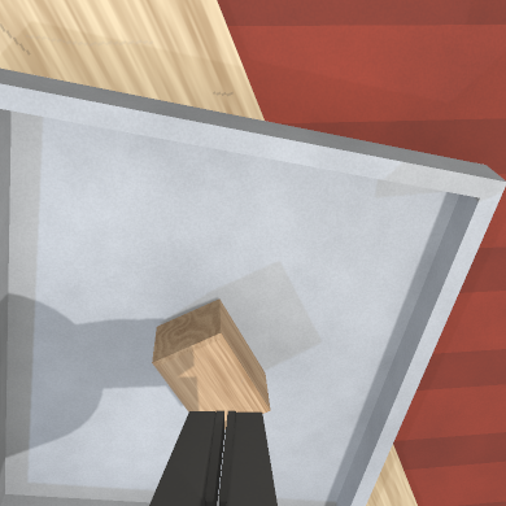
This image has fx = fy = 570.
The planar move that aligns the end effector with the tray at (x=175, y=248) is 0.021 m to the left and 0.019 m up.
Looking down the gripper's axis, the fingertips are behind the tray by 0.059 m.
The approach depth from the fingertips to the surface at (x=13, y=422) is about 0.050 m.
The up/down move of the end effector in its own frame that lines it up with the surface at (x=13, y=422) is 0.053 m down.
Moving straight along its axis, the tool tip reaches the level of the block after 0.037 m.
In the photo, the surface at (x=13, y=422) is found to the left of the gripper.
